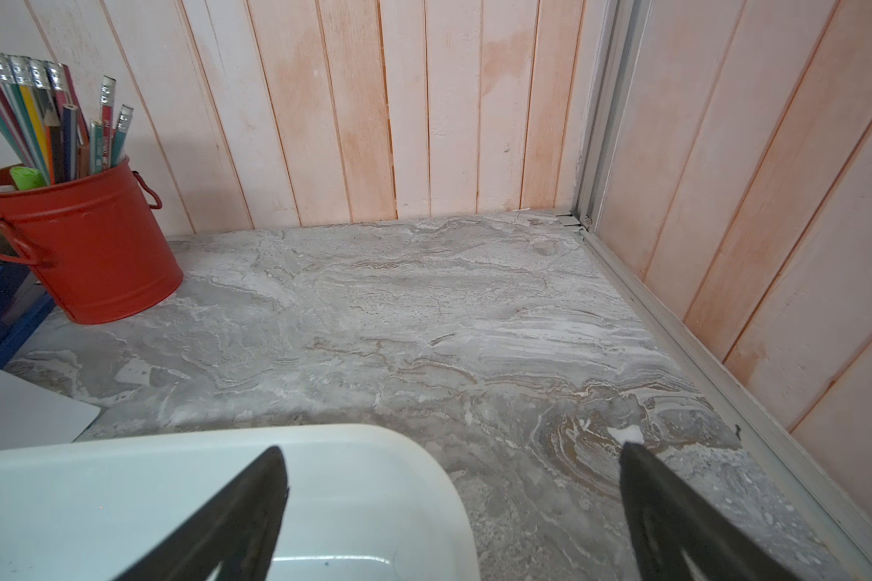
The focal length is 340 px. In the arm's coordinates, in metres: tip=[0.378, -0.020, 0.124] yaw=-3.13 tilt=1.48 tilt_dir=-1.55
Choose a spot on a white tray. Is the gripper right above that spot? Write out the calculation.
White tray: at (83, 503)
Going straight down, the gripper lands at: (461, 555)
Offset right in the picture ≈ -0.157 m
Offset up in the picture ≈ 0.017 m
Picture right, in the arm's axes = (cos(yaw), sin(yaw)) = (cos(-3.13), sin(-3.13)) = (-1.000, -0.012)
Picture up, in the arm's axes = (-sin(yaw), cos(yaw)) = (0.012, -1.000)
Move = offset right × picture right + offset up × picture up = -0.157 × (-1.000, -0.012) + 0.017 × (0.012, -1.000) = (0.157, -0.015) m
Target = tip + move = (0.378, -0.020) + (0.157, -0.015) = (0.535, -0.035) m
Distance to move = √(0.157² + (-0.015)²) = 0.158 m
Lined up (within 0.02 m)? 0.158 ≥ 0.02, so no
